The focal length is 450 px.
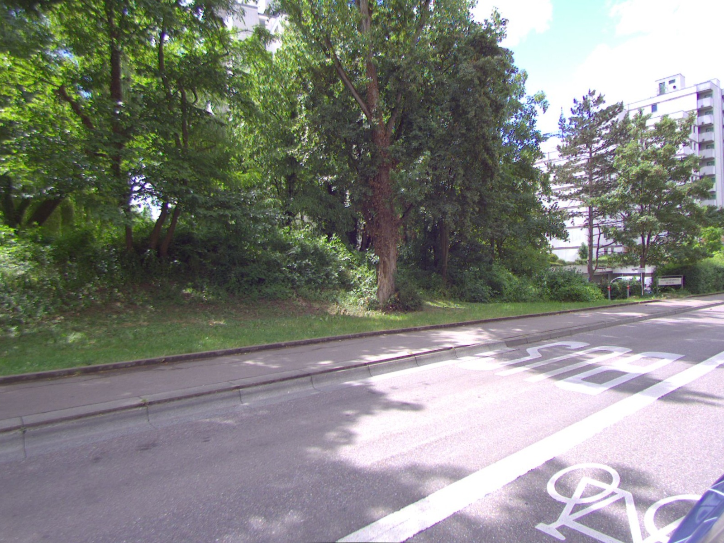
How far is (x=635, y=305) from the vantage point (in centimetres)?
1670

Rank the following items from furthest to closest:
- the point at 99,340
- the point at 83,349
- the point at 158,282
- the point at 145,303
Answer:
the point at 158,282 > the point at 145,303 > the point at 99,340 > the point at 83,349

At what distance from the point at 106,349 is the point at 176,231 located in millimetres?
8667

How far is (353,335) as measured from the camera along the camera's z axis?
8794 millimetres

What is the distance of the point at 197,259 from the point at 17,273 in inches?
175

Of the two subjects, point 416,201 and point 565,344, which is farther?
point 416,201

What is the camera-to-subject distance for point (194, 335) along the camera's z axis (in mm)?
8374

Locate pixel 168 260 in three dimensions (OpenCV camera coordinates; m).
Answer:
(-5.95, -0.32, 13.80)

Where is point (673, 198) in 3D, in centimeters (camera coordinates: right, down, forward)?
(1667, -373, 2395)

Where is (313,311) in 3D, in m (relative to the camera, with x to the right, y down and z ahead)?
(-1.37, 1.10, 12.79)

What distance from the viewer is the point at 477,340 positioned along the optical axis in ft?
27.6

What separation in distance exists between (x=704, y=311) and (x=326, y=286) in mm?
13205

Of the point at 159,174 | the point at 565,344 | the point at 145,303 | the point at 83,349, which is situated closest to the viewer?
the point at 83,349

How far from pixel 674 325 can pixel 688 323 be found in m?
0.65

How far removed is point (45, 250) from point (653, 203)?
2922 cm

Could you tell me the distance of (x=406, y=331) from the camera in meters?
9.59

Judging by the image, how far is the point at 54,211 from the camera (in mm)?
24586

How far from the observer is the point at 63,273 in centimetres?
1160

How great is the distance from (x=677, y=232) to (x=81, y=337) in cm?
2651

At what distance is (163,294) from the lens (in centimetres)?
1176

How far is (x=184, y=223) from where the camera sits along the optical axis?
15619 millimetres

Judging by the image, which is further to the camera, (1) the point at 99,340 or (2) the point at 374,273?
(2) the point at 374,273

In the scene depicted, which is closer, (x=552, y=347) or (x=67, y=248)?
(x=552, y=347)
